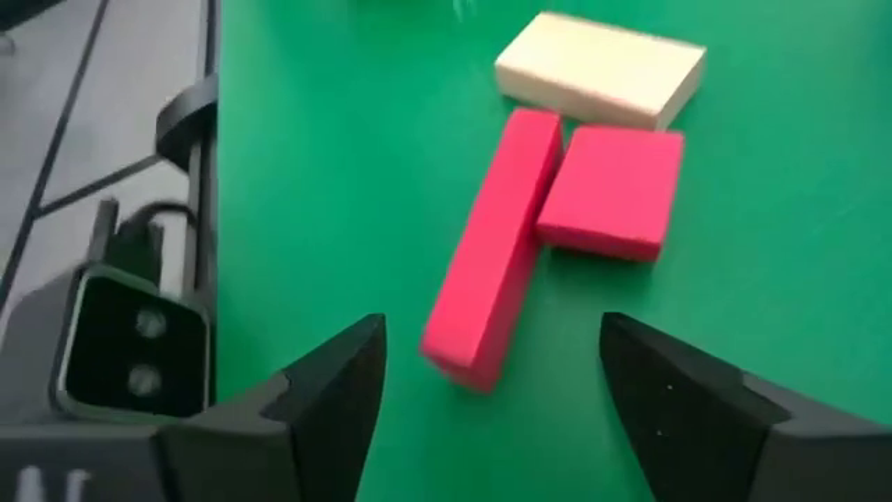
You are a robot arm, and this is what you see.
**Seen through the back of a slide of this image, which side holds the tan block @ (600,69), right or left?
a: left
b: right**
a: left

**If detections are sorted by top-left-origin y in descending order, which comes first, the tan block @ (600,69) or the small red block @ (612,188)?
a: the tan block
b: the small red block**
b: the small red block

